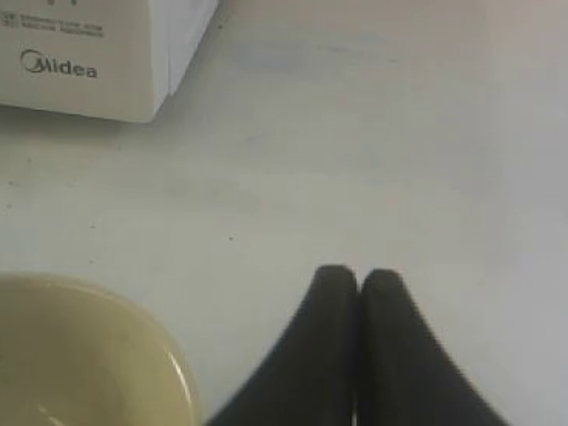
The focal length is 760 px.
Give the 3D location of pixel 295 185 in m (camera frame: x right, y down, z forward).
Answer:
(0.006, -0.013, 0.383)

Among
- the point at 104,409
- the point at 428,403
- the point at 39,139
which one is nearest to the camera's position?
the point at 428,403

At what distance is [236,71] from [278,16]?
0.081 metres

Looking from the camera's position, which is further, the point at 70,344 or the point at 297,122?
the point at 297,122

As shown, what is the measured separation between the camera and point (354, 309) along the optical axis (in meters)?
0.100

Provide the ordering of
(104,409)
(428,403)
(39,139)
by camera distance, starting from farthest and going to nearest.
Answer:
(39,139)
(104,409)
(428,403)

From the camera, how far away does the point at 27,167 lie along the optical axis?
0.388 m

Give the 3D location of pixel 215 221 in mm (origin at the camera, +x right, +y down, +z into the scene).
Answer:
(-32, 4, 362)

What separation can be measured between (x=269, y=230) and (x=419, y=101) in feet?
0.474

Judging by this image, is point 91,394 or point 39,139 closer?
point 91,394

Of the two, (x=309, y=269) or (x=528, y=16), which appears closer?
(x=309, y=269)

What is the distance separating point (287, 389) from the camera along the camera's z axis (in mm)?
82

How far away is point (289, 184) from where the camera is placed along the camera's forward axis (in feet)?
1.259

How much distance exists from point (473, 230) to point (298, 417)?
0.976 ft

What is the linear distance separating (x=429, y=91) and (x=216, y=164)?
14.5cm

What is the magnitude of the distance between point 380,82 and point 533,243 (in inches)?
5.98

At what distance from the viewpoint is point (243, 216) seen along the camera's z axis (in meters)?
0.364

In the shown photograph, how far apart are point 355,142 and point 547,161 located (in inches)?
4.13

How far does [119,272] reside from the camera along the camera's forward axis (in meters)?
0.337

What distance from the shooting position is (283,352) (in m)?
0.091

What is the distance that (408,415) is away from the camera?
0.077m

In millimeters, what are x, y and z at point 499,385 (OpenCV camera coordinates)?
(83, 66, 298)

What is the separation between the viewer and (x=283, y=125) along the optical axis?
0.421m
